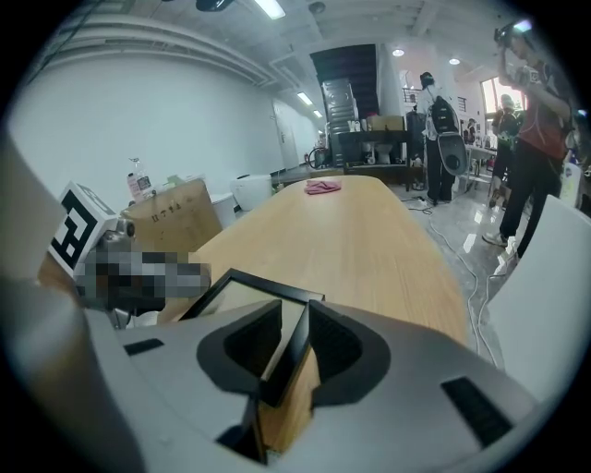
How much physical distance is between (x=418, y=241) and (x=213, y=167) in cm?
217.7

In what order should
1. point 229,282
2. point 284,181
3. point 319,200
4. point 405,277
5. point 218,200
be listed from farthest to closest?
point 284,181 > point 218,200 > point 319,200 > point 229,282 > point 405,277

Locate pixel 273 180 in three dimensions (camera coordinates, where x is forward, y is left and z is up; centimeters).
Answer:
(276.6, 39.3, 113.0)

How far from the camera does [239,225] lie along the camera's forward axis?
1.262 ft

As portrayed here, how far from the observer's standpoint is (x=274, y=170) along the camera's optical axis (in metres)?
3.155

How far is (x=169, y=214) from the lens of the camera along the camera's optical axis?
24.94 inches

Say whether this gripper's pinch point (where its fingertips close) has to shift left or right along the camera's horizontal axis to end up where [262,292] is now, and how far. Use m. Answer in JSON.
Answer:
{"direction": "left", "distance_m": 0.032}

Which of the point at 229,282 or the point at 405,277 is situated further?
the point at 229,282

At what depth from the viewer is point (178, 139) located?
3.740 feet

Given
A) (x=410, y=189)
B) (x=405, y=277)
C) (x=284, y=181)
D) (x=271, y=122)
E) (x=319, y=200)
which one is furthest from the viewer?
(x=271, y=122)

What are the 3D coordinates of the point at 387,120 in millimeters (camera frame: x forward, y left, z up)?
(1542, -1474, 1780)

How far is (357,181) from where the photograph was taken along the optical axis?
0.616 metres

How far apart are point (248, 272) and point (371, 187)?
0.548m

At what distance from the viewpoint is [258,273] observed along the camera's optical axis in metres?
0.205

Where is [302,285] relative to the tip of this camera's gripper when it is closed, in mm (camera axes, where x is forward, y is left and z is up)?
(66, -20, -13)

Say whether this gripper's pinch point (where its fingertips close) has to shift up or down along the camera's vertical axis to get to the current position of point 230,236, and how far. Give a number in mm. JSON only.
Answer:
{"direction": "up", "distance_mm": 50}

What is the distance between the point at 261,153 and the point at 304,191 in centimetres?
265.9

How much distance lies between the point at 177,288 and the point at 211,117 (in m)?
2.435

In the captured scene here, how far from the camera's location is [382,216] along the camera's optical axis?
11.26 inches

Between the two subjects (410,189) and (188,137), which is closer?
(188,137)

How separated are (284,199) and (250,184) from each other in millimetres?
1495

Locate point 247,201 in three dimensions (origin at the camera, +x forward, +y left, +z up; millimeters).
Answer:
(1970, 676, 488)

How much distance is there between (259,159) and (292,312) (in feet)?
9.951

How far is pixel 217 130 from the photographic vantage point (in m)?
1.604

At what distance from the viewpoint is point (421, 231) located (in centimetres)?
21.1

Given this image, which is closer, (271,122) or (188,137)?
(188,137)

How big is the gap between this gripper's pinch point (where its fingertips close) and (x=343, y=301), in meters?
0.076
